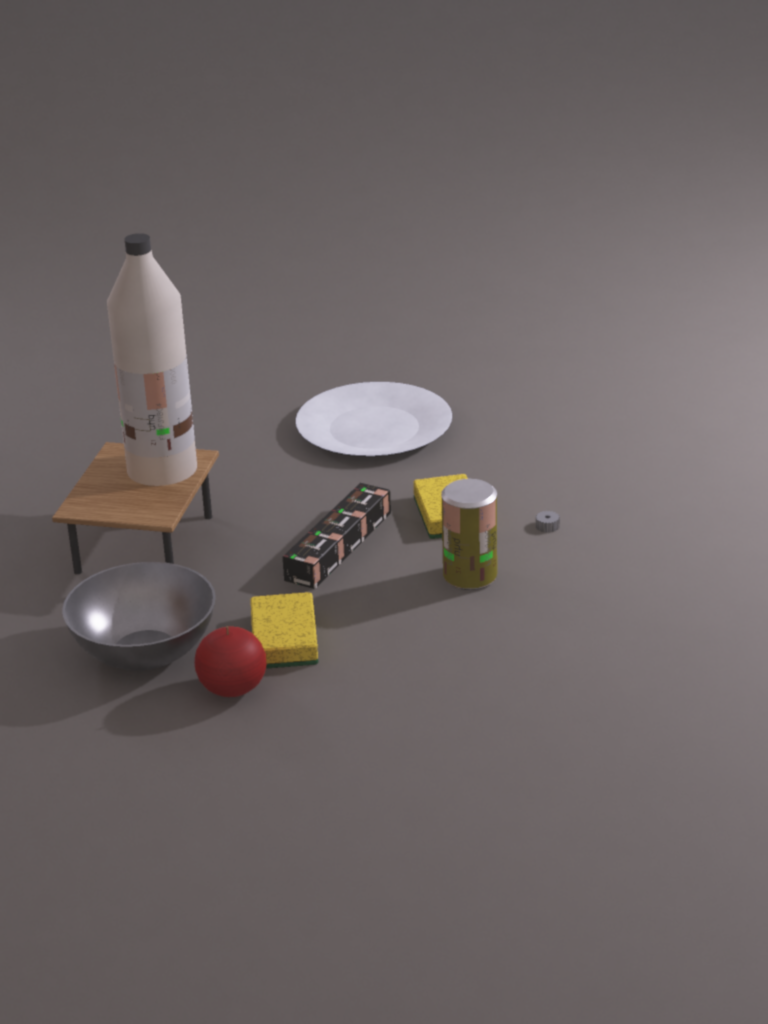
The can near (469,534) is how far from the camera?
around 7.3 ft

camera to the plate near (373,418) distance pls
around 8.7 ft

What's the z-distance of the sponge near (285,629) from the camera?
around 7.1 ft

